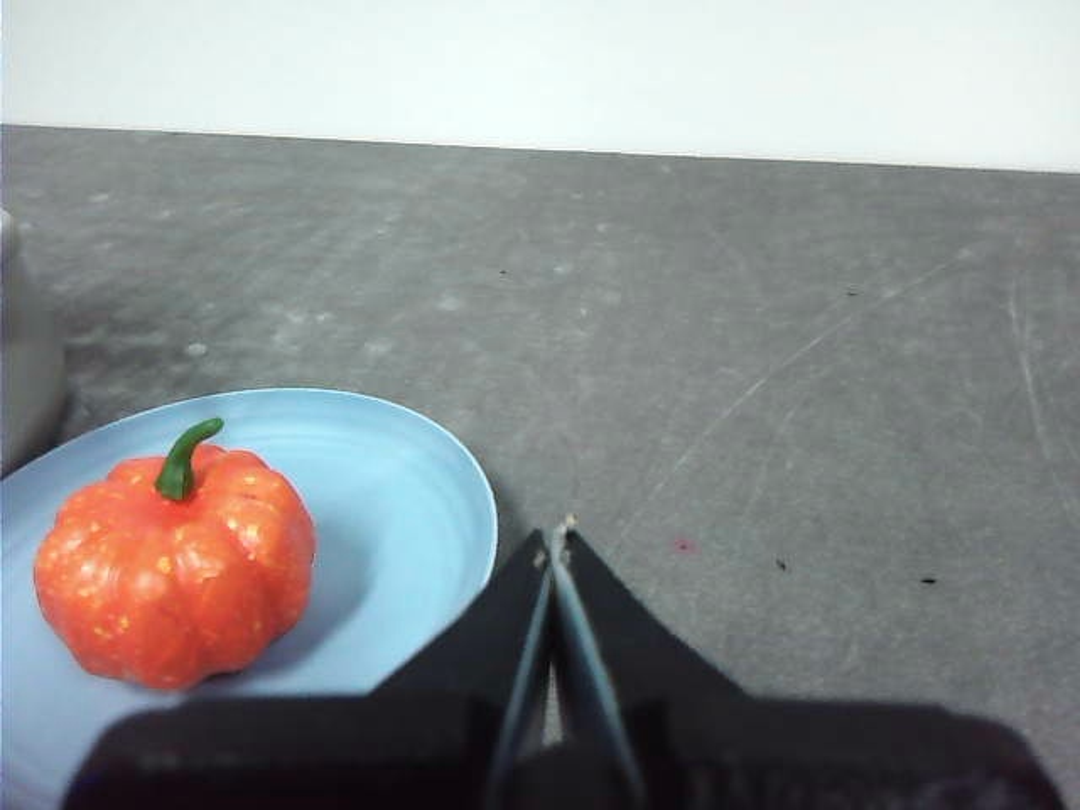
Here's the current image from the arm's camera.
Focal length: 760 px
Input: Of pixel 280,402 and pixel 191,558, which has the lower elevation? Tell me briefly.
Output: Of pixel 280,402 and pixel 191,558, pixel 280,402 is lower.
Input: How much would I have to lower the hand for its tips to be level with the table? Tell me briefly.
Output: The tool tip's height over the table is 11.9 centimetres.
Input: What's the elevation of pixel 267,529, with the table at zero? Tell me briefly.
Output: Pixel 267,529 is 5.2 centimetres above the table.
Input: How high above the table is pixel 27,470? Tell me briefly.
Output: Relative to the table, the height of pixel 27,470 is 2.6 centimetres.
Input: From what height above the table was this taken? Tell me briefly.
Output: The lens's height over the table is 21.6 centimetres.
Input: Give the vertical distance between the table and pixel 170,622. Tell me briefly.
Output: Pixel 170,622 is 4.2 centimetres above the table.
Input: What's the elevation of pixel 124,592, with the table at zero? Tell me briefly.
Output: Pixel 124,592 is 5.1 centimetres above the table.
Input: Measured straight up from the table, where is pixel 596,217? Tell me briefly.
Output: Measured up from the table, pixel 596,217 is at 0.0 centimetres.
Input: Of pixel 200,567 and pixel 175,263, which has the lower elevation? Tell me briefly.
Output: The one that's lower is pixel 175,263.
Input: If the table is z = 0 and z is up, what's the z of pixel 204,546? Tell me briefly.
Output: Relative to the table, the height of pixel 204,546 is 5.6 centimetres.
